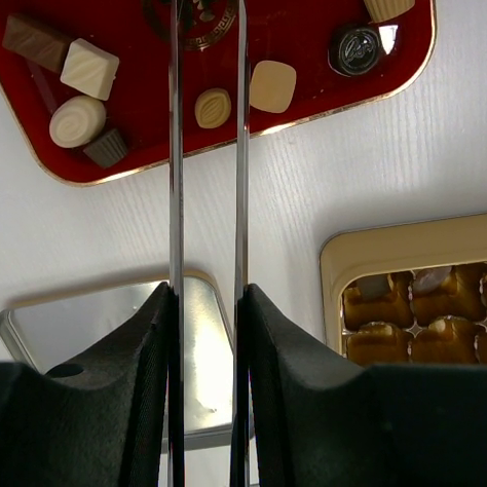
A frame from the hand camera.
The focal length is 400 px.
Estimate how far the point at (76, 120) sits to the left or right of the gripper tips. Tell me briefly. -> That's 8.1 cm left.
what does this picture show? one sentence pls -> A wrist-camera view of a gripper over a light table with a red tray of chocolate-like pieces, a silver tray or lid, and a gold-rimmed container with a brown molded insert.
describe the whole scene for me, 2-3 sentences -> A two-fingered gripper with long thin fingers points down over a pale wood-grain surface. At the top is a red tray with a gold rim holding assorted brown and cream chocolate-like pieces. Below are a shiny silver tray or lid on the left and, on the right, a gold-rimmed container with a brown compartmented insert holding more pieces.
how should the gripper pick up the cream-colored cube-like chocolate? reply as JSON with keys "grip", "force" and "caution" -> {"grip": "close the jaws on two opposite sides", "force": "light", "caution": "it may dent or melt, and other pieces sit close by"}
